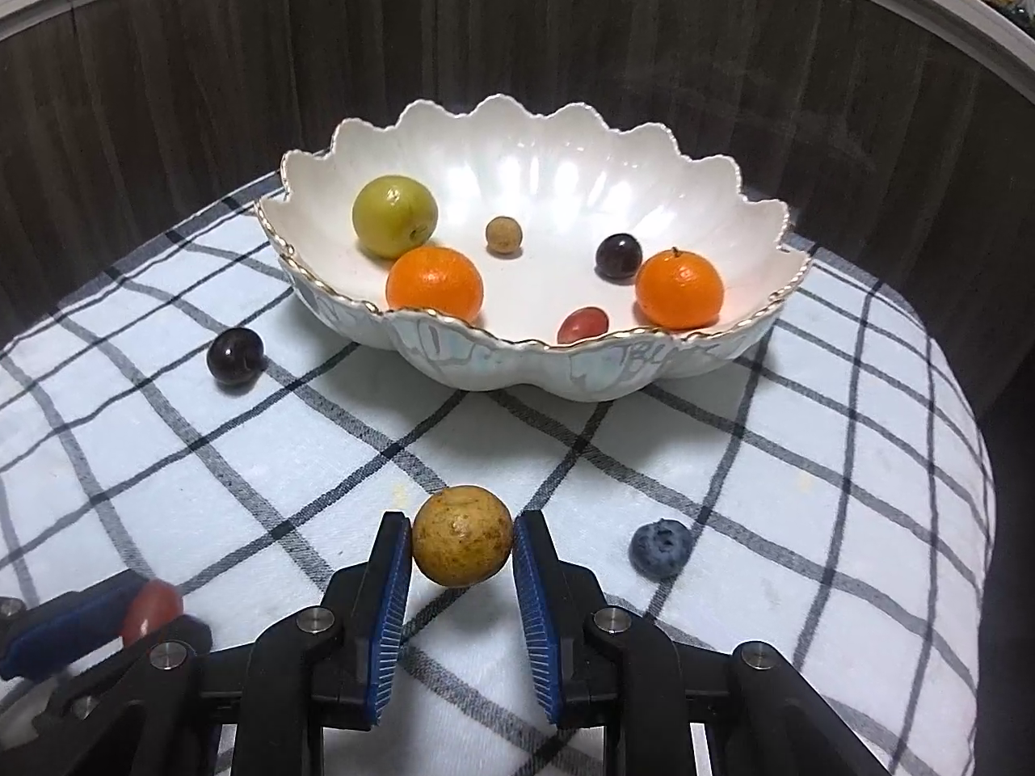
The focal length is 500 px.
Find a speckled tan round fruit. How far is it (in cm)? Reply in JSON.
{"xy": [461, 541], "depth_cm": 11.3}
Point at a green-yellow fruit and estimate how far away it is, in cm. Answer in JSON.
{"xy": [394, 212], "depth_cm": 25.2}
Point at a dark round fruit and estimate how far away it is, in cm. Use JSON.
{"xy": [237, 355], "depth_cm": 21.2}
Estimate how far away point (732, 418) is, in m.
0.211
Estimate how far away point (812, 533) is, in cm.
16.4
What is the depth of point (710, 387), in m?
0.225
